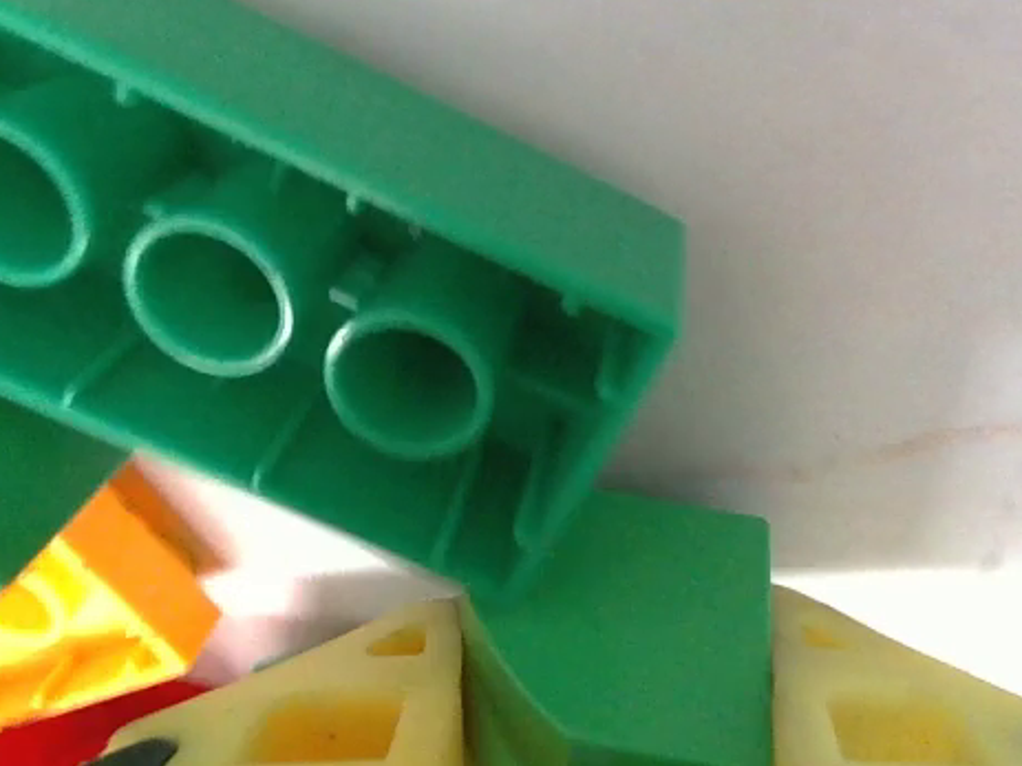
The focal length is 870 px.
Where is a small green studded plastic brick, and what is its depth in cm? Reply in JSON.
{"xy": [272, 188], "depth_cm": 6.5}
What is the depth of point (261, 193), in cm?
6.4
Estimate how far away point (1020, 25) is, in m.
0.069
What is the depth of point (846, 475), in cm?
9.3
